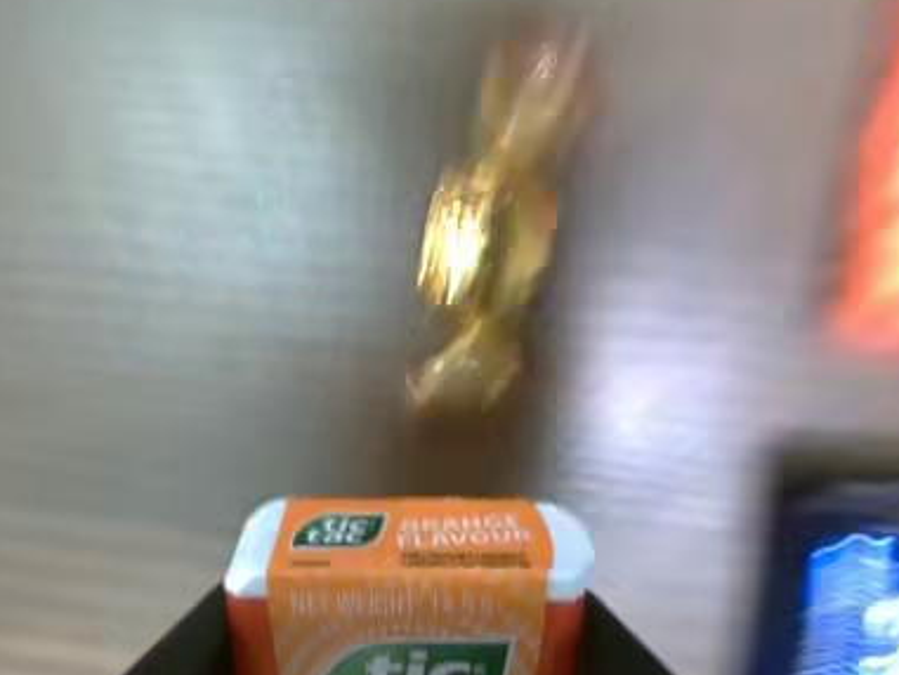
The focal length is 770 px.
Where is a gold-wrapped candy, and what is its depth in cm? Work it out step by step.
Position in the image: (491, 218)
Endpoints: (447, 409), (541, 26)
Size in pixels = √((541 - 447)² + (409 - 26)²) = 394 px
Physical size ≈ 6.0 cm
Distance from the camera = focal length · physical size / size in pixels = 770 · 6.0 / 394 = 11.7 cm
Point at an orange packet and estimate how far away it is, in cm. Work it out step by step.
Position in the image: (402, 598)
Endpoints: (234, 637), (576, 637)
Size in pixels = 576 - 234 = 342 px
Physical size ≈ 3.4 cm
Distance from the camera = focal length · physical size / size in pixels = 770 · 3.4 / 342 = 7.7 cm
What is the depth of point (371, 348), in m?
0.124
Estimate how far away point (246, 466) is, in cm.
13.0
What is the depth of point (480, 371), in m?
0.124
